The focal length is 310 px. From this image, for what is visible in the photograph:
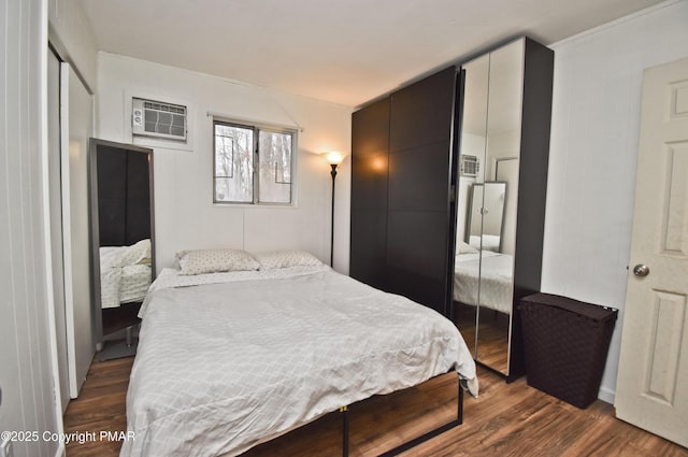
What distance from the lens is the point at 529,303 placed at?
232 centimetres

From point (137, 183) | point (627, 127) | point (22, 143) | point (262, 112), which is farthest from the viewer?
point (262, 112)

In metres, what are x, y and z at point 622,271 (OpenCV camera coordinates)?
(1.89, 0.29, 2.12)

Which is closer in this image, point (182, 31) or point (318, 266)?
point (182, 31)

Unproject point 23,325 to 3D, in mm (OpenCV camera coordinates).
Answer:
(-1186, 357, 1159)

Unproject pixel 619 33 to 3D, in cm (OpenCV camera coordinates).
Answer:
(185, -130, 210)

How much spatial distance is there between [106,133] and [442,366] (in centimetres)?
331

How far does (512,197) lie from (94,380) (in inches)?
132

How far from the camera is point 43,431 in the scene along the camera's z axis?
1.33 m

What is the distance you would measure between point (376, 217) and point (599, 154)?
6.58 feet

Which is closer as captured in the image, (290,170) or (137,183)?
(137,183)

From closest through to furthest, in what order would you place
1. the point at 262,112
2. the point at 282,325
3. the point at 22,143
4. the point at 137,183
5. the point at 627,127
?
the point at 22,143, the point at 282,325, the point at 627,127, the point at 137,183, the point at 262,112

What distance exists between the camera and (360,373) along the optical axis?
1586mm

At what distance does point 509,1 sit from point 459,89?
76cm

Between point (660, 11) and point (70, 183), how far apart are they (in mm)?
3859

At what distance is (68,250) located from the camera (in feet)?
6.51

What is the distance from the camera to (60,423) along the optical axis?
1.52 meters

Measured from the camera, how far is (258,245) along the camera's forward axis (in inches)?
140

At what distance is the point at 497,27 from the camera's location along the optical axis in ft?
7.29

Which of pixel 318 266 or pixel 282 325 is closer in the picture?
pixel 282 325

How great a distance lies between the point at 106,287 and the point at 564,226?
12.2 ft

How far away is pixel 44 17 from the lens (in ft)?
4.28

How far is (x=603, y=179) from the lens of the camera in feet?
7.23
